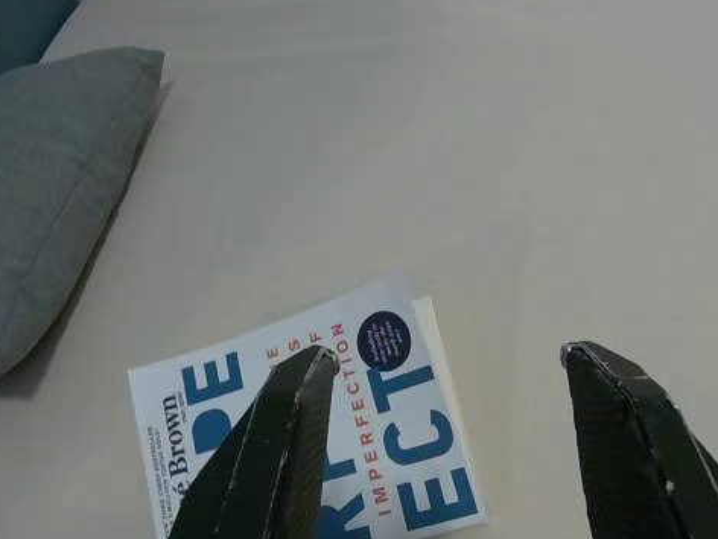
farther from lens, pixel (174, 413) or the white book at (391, 460):
Pixel (174, 413)
pixel (324, 96) depth from viewpoint:
24 inches
pixel (402, 395) observed depth:
14 inches
distance from the white book at (391, 460) to pixel (594, 169):
10 inches
depth of pixel (594, 169):
18 inches
pixel (222, 489)-to-pixel (186, 197) depth gap:
20 inches
sensor-to-pixel (425, 288) distance:
17 inches
